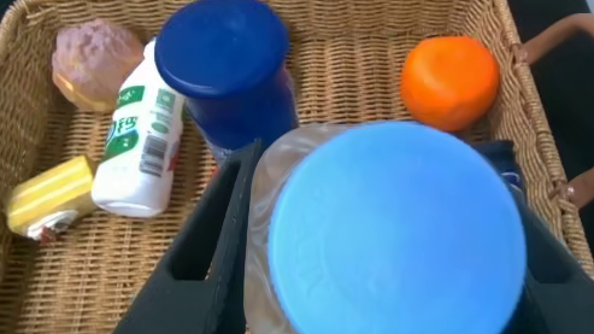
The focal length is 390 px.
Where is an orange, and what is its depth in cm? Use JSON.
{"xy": [450, 81], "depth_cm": 29.2}
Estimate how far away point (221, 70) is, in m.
0.179
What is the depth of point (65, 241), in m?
0.301
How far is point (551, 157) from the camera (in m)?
0.247
